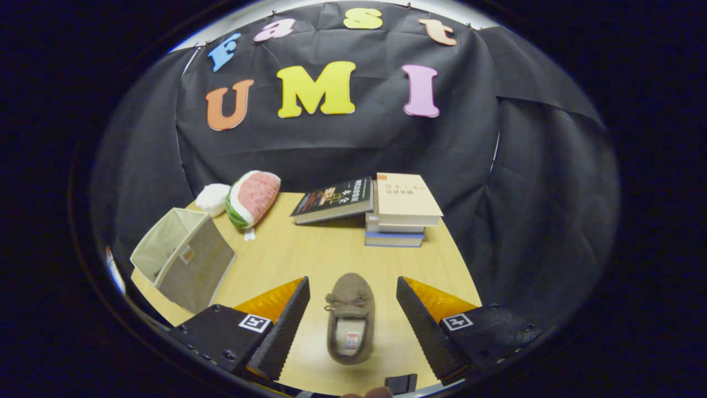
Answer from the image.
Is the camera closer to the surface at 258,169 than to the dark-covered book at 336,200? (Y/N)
N

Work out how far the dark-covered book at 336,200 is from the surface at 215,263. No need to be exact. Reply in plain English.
My estimate is 41 centimeters.

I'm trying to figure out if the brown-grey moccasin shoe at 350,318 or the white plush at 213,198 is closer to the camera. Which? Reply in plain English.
The brown-grey moccasin shoe is nearer the lens.

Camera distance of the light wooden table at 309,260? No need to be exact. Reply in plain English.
That's 42 centimeters.

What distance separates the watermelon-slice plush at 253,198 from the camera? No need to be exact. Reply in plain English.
The depth is 51 centimeters.

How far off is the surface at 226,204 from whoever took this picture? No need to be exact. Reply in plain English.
46 centimeters from the camera.

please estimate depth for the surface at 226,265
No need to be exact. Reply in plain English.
Roughly 35 centimeters from the viewpoint.

